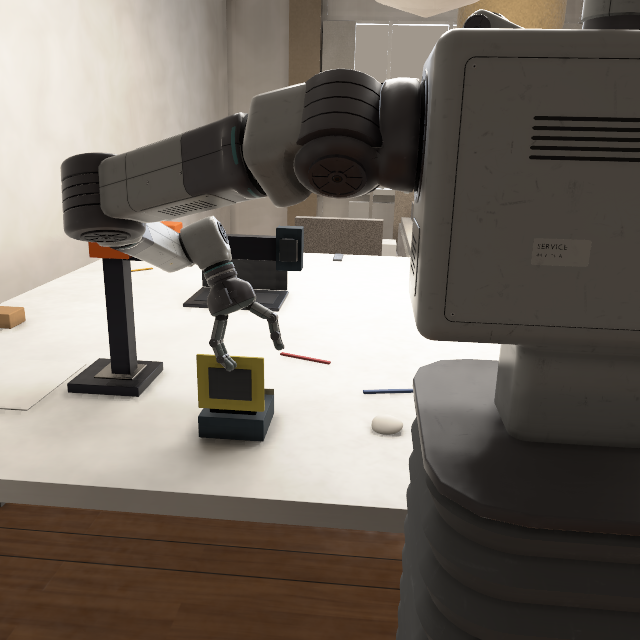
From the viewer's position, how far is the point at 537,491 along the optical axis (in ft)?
1.73

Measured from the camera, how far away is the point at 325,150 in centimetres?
58.7

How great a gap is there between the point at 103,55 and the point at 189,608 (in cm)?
310.0

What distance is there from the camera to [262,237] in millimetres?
1409

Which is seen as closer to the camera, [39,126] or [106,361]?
[106,361]

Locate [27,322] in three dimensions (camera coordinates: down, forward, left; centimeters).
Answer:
(0.8, 201.8, 97.4)

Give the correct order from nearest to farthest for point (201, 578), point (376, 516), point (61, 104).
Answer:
point (376, 516) < point (201, 578) < point (61, 104)

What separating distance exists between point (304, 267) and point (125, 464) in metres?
1.89

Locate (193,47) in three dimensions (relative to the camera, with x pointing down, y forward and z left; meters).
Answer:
(-2.356, 5.240, 1.094)

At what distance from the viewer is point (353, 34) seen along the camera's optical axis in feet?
20.00

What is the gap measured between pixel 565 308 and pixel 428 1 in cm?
223.3

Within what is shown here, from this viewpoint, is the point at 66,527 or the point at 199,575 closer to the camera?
the point at 199,575

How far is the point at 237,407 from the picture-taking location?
1.26m

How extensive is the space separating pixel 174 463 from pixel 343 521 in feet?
1.16

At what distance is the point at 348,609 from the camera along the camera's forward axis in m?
1.85

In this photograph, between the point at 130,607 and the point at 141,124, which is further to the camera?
the point at 141,124

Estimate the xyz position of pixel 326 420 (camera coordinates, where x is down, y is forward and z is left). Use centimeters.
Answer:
(22.9, 137.9, -1.5)

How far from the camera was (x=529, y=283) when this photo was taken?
0.55 metres

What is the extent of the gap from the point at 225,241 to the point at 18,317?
1.18 metres

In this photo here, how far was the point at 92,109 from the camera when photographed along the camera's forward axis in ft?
11.33

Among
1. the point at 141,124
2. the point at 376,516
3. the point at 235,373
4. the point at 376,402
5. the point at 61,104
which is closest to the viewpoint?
the point at 376,516

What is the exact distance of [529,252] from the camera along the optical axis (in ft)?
1.78

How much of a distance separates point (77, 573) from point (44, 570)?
112 millimetres
